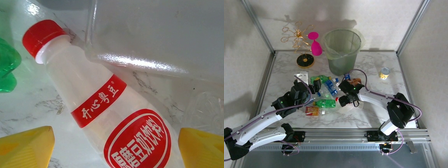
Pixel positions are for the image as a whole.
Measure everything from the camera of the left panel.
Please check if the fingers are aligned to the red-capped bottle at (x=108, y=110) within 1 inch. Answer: Yes
